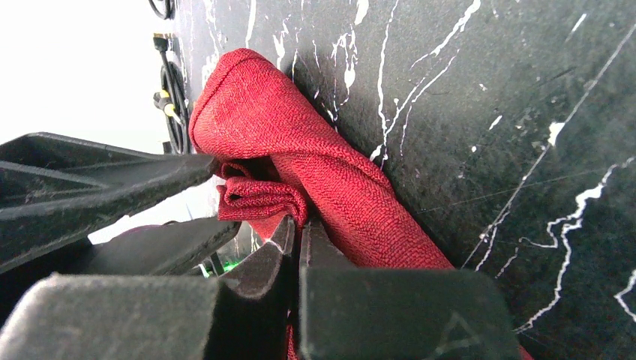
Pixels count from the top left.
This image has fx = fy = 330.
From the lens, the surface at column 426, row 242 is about 10 cm away.
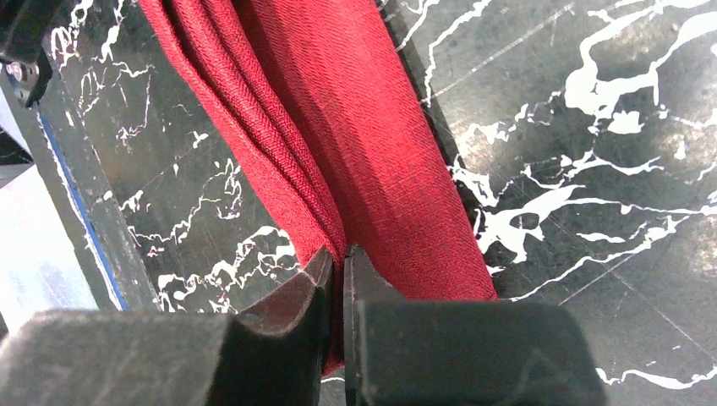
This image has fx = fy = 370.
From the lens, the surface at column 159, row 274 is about 28 cm away.
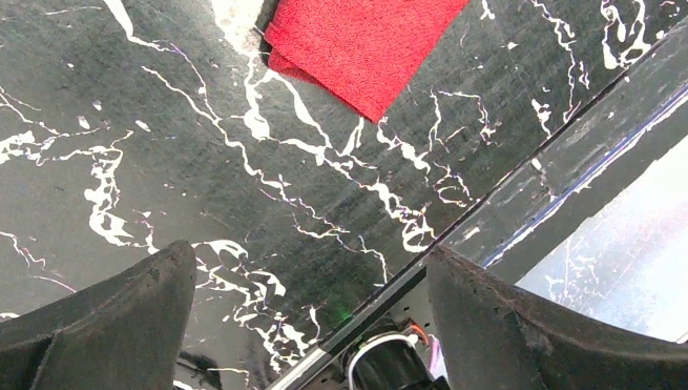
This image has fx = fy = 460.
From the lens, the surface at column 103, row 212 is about 25 cm away.
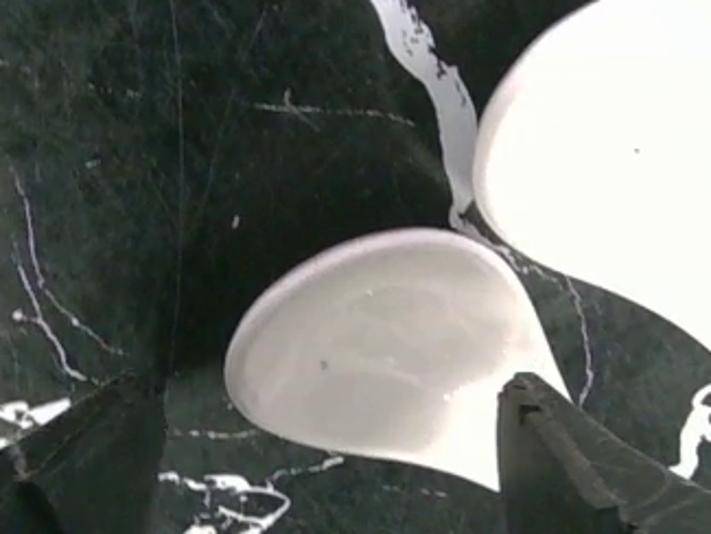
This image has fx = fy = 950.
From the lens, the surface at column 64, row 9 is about 13 cm away.
